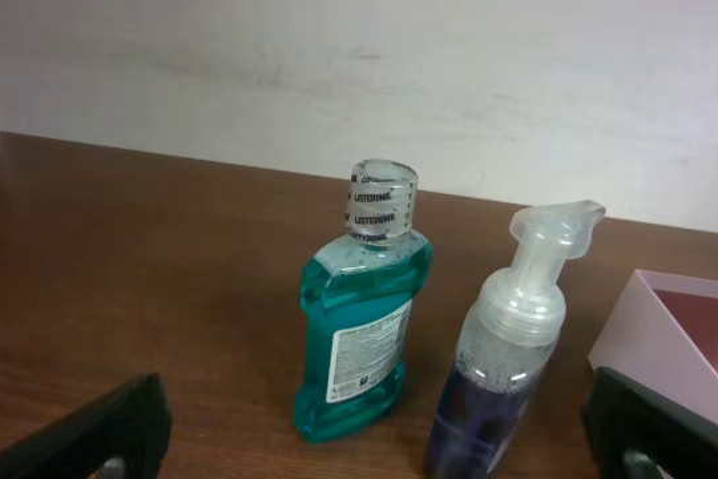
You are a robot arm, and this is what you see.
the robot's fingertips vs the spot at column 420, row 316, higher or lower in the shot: lower
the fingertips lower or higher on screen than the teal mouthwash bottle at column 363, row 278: lower
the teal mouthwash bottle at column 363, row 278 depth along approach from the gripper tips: 4 inches
